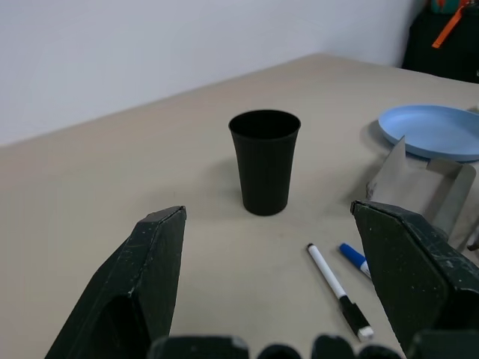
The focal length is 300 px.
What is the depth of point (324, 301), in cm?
26.7
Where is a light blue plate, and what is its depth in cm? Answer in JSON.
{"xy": [456, 134], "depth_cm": 49.1}
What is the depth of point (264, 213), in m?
0.355
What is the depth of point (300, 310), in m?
0.263
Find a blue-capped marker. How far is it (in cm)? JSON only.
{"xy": [356, 258], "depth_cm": 28.9}
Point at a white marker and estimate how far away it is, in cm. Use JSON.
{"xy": [356, 321], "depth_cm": 23.5}
